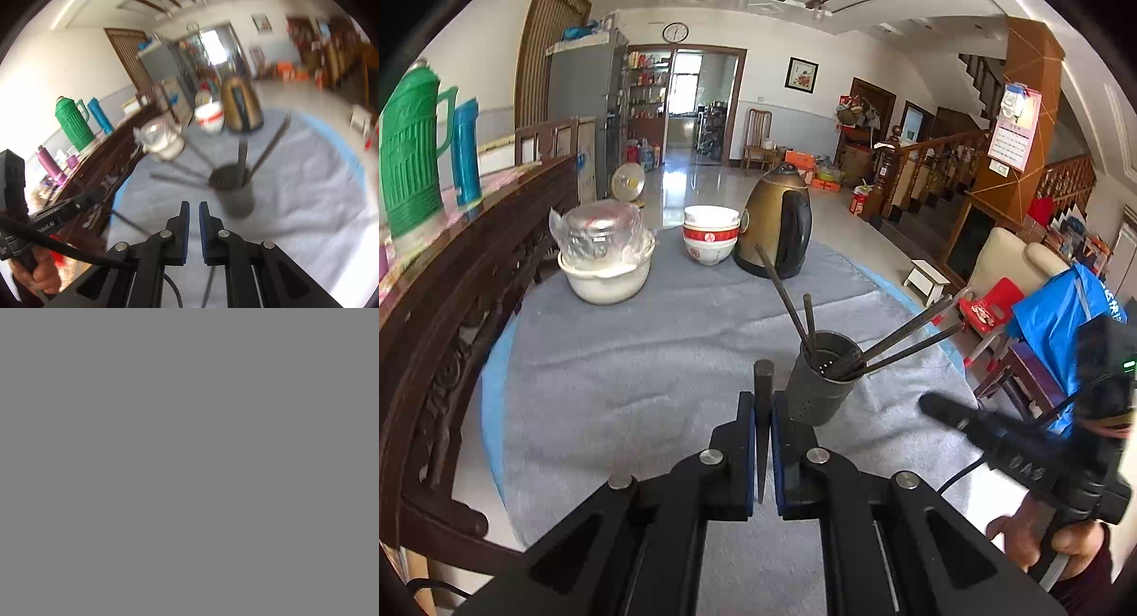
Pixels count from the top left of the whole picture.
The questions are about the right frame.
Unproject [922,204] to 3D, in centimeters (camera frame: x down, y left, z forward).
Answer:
(-146.2, -200.4, 288.3)

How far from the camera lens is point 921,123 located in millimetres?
4082

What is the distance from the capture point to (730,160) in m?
4.127

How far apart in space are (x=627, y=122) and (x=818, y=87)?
301.3cm

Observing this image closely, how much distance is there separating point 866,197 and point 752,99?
7.974 ft

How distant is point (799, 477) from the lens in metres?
0.076

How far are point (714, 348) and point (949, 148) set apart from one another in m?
3.864

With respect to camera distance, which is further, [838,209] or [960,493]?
[838,209]

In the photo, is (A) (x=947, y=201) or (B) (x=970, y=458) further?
(A) (x=947, y=201)

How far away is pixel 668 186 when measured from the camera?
302.1 cm

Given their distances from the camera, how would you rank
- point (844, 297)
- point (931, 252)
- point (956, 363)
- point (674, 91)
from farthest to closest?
point (674, 91) → point (931, 252) → point (844, 297) → point (956, 363)

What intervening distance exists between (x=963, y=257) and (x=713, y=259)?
2.311 metres

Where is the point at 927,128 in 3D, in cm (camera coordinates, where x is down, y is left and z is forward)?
(-400.7, -346.4, 414.6)

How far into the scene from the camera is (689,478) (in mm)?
70

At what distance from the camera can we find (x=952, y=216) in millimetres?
2557

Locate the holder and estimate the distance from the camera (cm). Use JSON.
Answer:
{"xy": [822, 385], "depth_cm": 30.1}

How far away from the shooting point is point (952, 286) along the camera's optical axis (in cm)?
195.1

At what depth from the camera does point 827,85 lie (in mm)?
3440
